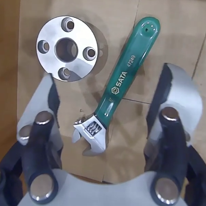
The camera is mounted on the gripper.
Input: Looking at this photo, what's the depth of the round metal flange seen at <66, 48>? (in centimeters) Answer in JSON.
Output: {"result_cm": 14.3}
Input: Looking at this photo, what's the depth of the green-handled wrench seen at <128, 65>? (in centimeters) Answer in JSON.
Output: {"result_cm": 14.4}
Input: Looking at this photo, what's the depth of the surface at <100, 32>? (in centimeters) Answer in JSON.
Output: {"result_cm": 14.6}
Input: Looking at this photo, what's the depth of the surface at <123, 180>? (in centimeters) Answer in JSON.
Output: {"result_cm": 20.7}
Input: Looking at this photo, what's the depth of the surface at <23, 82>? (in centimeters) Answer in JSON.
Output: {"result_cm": 18.4}
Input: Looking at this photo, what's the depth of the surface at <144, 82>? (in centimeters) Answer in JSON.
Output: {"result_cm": 15.6}
